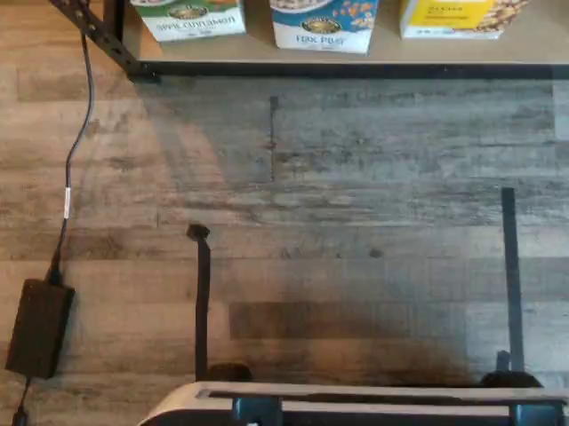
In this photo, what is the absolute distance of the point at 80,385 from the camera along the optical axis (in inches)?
32.29

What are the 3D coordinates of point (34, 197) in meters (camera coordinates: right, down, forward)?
(-0.400, -0.039, 0.838)

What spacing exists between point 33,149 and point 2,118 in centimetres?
7.2

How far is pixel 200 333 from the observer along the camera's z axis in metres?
0.813

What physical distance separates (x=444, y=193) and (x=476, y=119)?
12.0 cm

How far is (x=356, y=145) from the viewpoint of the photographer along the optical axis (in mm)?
811

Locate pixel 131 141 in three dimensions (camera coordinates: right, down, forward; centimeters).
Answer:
(-24.9, -12.6, 83.2)

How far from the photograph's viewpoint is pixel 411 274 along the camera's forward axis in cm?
79.8

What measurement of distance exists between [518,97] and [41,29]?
0.742 meters

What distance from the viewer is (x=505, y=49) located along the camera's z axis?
735 mm

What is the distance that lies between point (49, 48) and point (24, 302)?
1.296ft

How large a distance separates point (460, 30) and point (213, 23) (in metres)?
0.321

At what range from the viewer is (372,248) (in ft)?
2.634

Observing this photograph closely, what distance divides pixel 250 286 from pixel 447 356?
0.309 meters

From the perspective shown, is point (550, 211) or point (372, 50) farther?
point (550, 211)

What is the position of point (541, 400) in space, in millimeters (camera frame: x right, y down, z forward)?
(216, 154, 466)

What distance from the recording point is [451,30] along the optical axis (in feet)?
2.314

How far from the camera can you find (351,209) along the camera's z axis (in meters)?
0.807

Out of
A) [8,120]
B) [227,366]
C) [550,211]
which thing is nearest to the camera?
[227,366]

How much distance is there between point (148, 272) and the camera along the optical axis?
823 millimetres

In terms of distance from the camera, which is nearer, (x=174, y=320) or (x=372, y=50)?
(x=372, y=50)

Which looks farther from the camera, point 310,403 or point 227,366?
point 227,366

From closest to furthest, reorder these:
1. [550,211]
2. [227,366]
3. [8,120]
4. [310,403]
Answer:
[310,403]
[227,366]
[550,211]
[8,120]
